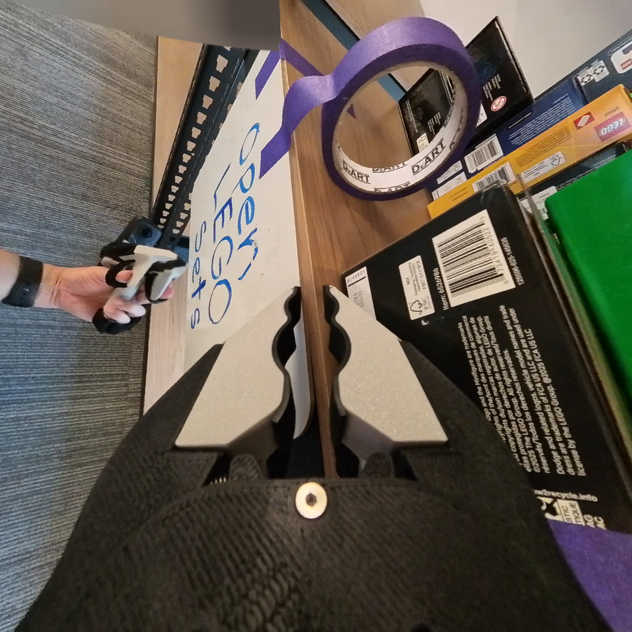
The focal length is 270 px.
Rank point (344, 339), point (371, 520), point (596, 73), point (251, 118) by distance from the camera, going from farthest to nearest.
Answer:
1. point (596, 73)
2. point (251, 118)
3. point (344, 339)
4. point (371, 520)

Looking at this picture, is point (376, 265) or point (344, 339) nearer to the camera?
point (344, 339)

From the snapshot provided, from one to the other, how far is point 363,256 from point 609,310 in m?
0.13

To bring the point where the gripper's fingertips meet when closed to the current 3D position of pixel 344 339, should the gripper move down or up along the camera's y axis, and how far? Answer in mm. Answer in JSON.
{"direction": "down", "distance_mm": 22}

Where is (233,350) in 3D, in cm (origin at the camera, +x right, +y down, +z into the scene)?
(-2.9, 1.2, 9.3)

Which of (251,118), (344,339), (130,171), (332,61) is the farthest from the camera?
(130,171)

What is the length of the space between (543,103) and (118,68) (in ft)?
3.92

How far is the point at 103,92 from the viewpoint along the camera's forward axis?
796 millimetres

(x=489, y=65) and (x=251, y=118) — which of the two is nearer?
(x=251, y=118)

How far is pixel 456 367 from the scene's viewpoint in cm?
10.6

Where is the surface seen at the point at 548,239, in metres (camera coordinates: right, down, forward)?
(0.087, -0.029, 0.100)

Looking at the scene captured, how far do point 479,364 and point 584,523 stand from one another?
0.05 metres

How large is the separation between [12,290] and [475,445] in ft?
1.51

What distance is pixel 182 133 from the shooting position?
1.498 ft

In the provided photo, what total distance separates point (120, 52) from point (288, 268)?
126.1 cm

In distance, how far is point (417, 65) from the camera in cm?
13.2

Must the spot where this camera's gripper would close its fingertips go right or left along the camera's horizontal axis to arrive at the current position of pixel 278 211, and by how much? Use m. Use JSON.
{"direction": "left", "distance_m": 0.024}

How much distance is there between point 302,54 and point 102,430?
72.7cm

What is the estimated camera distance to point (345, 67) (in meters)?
0.14

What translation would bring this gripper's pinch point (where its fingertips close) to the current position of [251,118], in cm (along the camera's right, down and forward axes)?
(-5.4, -15.7, 7.6)

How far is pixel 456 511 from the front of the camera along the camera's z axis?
0.160 feet

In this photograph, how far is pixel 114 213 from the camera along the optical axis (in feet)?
2.34

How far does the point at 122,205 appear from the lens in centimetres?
73.1

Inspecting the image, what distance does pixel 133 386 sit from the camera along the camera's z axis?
0.62 metres

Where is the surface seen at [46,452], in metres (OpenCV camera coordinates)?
(-0.515, 0.260, 0.506)

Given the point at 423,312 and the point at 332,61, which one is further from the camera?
the point at 332,61

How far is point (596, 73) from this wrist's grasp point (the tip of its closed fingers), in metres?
0.47
